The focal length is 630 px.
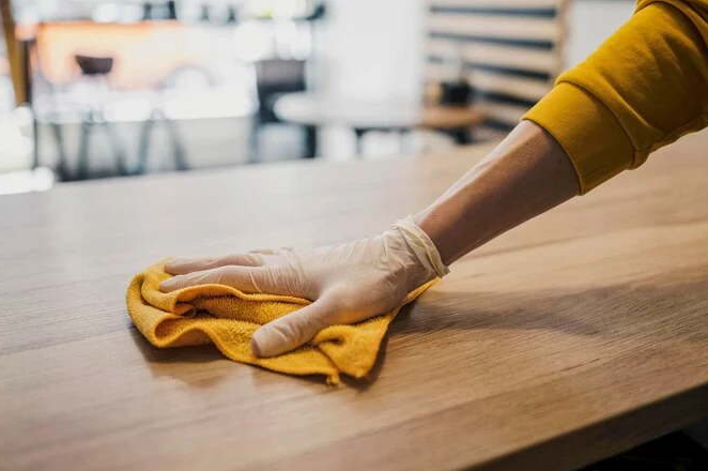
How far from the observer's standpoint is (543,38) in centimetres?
348

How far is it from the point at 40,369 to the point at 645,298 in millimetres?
668

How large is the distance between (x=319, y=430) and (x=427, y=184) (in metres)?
0.78

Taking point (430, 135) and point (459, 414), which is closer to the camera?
point (459, 414)

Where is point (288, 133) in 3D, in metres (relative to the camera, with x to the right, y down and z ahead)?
(-0.42, -0.65, 4.08)

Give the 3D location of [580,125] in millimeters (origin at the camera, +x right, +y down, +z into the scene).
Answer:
(239, -116, 668)

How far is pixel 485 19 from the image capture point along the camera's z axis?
4093 millimetres

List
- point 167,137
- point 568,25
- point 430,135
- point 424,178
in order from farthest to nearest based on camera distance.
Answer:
point 167,137, point 430,135, point 568,25, point 424,178

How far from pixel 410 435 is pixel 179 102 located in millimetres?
5747

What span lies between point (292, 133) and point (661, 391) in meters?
3.67

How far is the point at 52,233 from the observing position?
3.13 feet

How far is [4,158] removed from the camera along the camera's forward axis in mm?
2756

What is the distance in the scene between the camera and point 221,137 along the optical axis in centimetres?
551

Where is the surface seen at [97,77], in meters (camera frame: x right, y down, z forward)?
(-1.87, -1.15, 4.67)

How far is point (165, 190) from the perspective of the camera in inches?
46.7

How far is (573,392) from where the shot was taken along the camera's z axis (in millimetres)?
572

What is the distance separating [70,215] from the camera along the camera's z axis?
3.42ft

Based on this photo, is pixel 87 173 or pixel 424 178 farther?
pixel 87 173

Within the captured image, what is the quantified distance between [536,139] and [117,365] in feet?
1.61

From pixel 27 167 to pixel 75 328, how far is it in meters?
2.46

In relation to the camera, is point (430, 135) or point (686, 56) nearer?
point (686, 56)

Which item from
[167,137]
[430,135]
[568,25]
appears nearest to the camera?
[568,25]

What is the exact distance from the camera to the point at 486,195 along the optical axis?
71 cm
